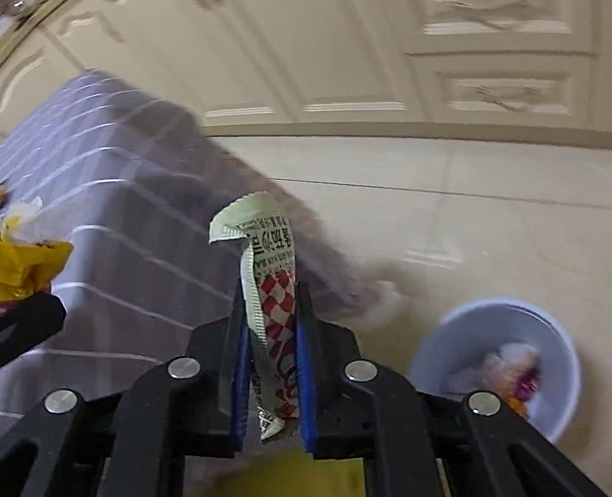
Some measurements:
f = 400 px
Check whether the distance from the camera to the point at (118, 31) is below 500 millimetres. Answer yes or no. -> No
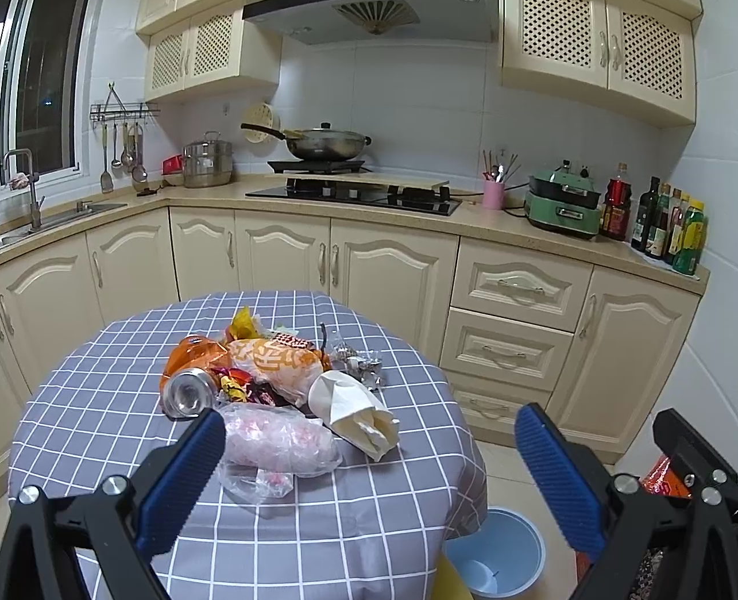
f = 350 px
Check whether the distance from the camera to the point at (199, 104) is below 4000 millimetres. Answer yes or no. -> Yes
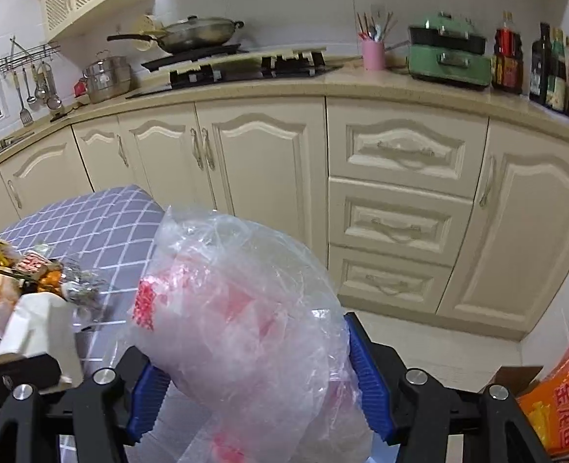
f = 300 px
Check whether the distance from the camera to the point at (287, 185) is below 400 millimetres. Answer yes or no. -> No
